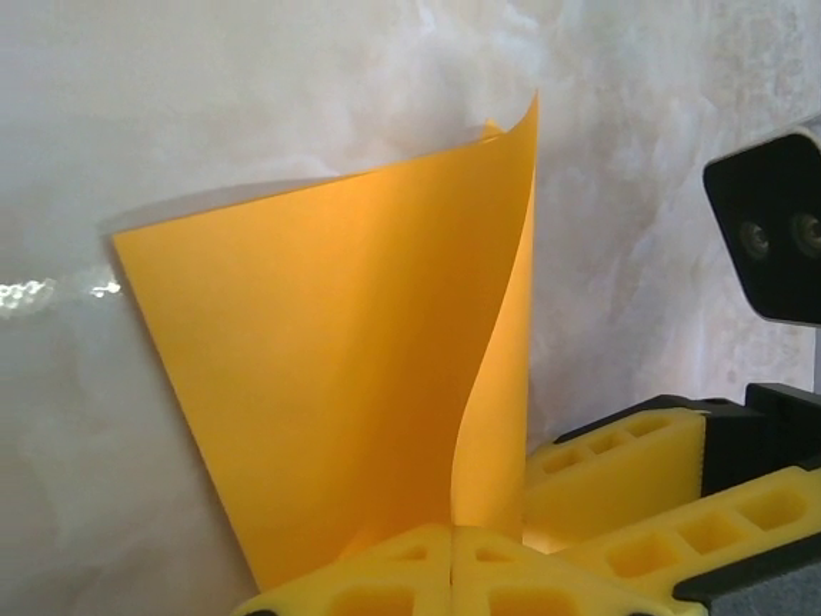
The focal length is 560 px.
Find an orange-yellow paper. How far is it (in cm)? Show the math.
Position in the image: (337, 325)
Opposite edges: (190, 425), (529, 319)
Apparent size = √((529 - 190)² + (425 - 319)²) = 355 px
Physical size ≈ 6.2 cm
Depth = focal length · physical size / apparent size = 560 · 6.2 / 355 = 9.8 cm
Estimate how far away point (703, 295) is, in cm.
23.7
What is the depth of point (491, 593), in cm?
6.9
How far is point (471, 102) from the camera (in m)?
0.121
